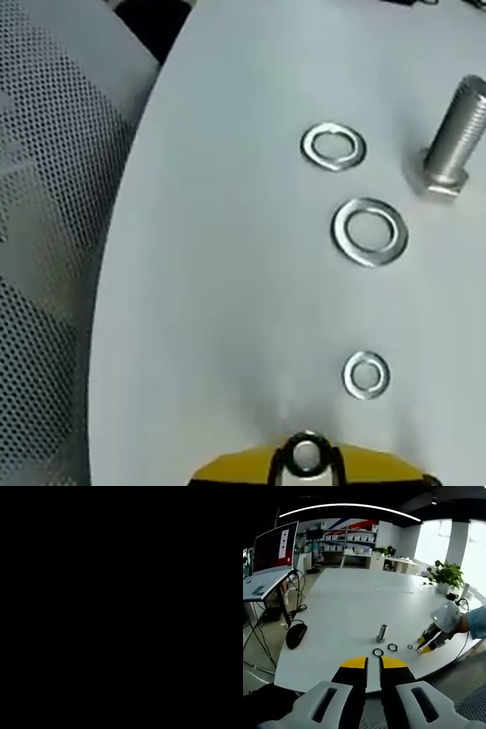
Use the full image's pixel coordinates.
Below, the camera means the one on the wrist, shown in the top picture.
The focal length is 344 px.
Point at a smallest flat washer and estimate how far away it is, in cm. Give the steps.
Position in the image: (366, 374)
Edges: (365, 350), (365, 399)
Size in pixels = 399 − 350 = 49 px
True size ≈ 2.0 cm
Distance = focal length × true size / size in pixels = 344 × 2.0 / 49 = 14.0 cm
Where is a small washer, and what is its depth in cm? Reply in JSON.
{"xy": [307, 455], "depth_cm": 12.4}
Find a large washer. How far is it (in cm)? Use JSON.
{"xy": [370, 230], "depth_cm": 15.6}
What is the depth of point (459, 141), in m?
0.128
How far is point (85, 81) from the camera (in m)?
0.169
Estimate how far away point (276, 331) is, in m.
0.141
